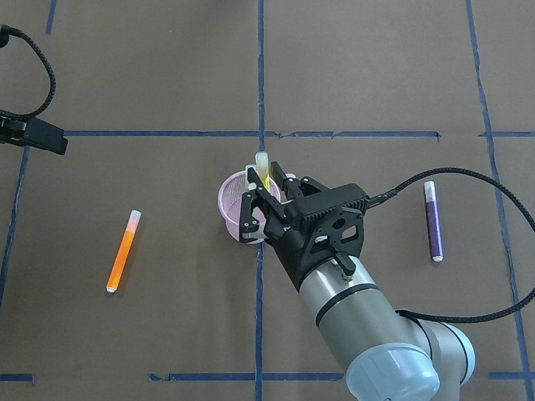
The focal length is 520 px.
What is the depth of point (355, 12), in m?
0.990
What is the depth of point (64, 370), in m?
0.759
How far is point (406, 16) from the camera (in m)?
0.987
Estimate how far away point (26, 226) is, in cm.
83.0
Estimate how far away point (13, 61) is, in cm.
94.1
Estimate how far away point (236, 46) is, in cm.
96.7
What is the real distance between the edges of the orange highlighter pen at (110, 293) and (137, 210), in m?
0.138
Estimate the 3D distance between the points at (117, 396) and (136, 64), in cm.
56.6
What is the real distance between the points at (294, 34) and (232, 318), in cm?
53.8
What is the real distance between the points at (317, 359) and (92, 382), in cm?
33.0
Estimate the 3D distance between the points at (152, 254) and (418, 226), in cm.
43.3
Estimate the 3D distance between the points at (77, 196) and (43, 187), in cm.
5.8
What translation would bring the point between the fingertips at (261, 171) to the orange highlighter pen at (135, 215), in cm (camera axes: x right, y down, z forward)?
-20.8, 6.4, 15.7
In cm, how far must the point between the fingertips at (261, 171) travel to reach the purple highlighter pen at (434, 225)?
32.7
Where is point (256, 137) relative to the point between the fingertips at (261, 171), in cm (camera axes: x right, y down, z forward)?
-1.2, -6.9, 21.5
